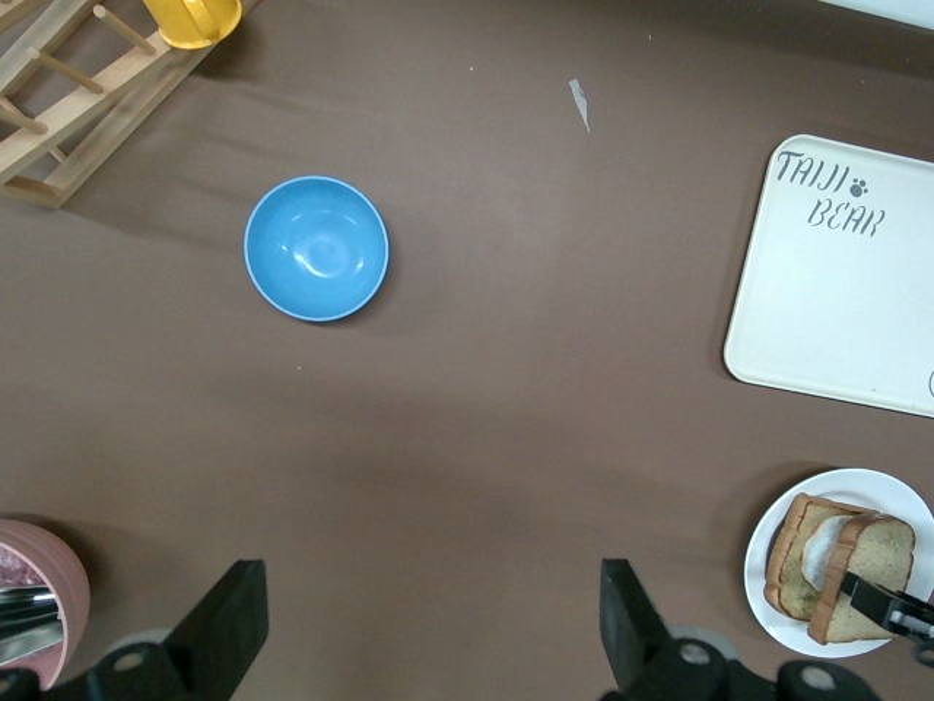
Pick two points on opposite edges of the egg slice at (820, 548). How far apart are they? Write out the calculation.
Actual size ≈ 7.5 cm
Edge pixels: (807, 581), (833, 517)
Apparent size = √((833 - 807)² + (581 - 517)²) = 69 px
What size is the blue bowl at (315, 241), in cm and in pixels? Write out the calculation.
Actual size ≈ 13.4 cm
Edge pixels: (264, 196), (367, 300)
Apparent size = √((367 - 264)² + (300 - 196)²) = 146 px
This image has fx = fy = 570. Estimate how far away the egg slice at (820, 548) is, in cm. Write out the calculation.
Distance = focal length · actual size / apparent size = 570 · 7.5 / 69 = 62.0 cm
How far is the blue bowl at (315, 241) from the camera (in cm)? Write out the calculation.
Distance = focal length · actual size / apparent size = 570 · 13.4 / 146 = 52.3 cm
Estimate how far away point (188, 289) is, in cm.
57.5
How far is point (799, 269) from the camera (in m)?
0.601
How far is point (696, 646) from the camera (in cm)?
10.4
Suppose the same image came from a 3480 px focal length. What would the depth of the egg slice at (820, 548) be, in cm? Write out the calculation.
Distance = focal length · actual size / apparent size = 3480 · 7.5 / 69 = 378.3 cm
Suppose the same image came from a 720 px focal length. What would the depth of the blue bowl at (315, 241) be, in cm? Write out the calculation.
Distance = focal length · actual size / apparent size = 720 · 13.4 / 146 = 66.1 cm
